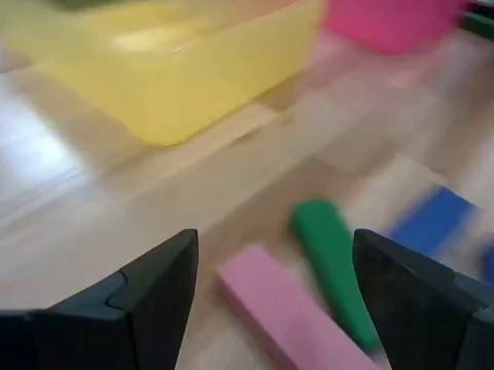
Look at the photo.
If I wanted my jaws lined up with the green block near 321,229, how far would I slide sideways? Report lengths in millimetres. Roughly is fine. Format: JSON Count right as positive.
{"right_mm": 26}

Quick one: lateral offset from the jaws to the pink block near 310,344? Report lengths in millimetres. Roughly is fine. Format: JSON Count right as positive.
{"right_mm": 15}

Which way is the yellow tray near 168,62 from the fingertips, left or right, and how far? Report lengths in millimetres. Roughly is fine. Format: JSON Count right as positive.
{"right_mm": -53}

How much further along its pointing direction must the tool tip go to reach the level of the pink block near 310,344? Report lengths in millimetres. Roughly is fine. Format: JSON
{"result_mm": 10}

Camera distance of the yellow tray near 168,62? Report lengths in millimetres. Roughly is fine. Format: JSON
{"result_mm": 175}

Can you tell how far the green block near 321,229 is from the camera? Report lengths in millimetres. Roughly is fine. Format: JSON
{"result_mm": 166}

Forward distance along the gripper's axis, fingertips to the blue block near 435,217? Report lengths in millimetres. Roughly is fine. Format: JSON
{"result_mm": 63}

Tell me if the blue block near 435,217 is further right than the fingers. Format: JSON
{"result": true}

